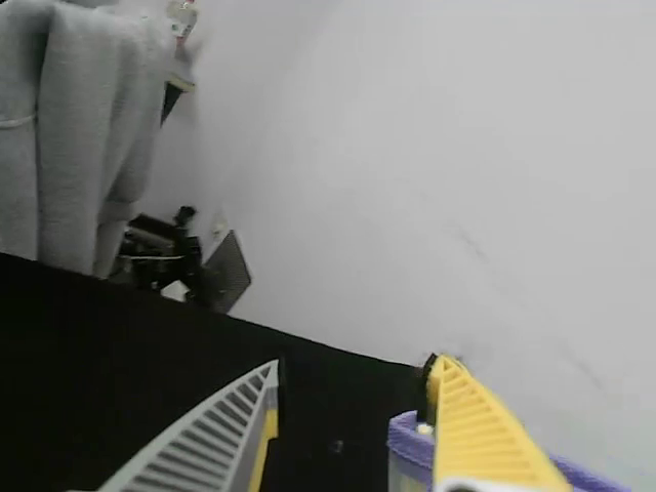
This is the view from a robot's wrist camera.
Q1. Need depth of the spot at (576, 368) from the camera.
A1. 63.7 cm

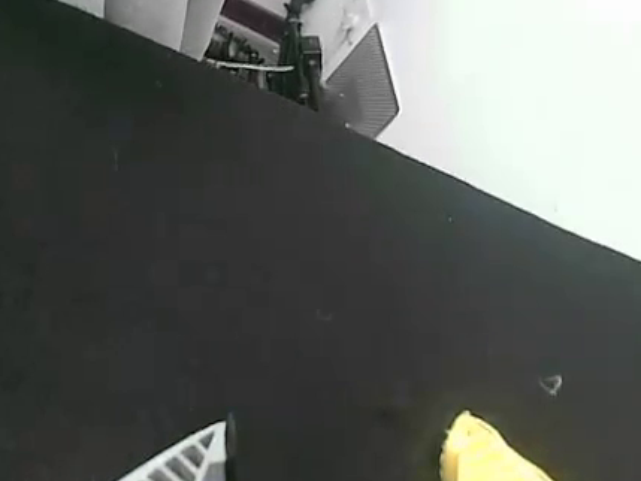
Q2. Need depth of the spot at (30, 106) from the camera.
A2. 26.7 cm

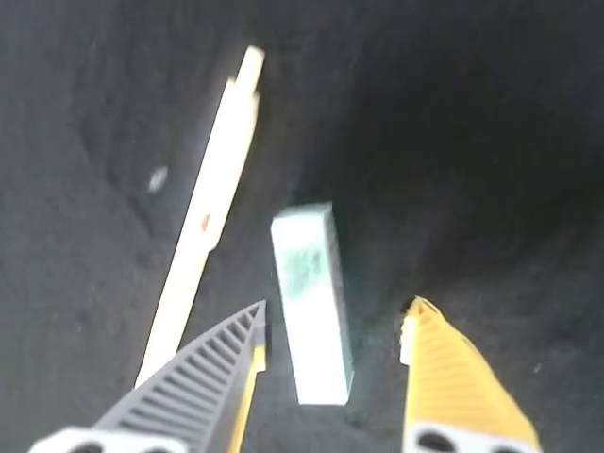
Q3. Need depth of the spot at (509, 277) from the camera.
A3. 14.4 cm

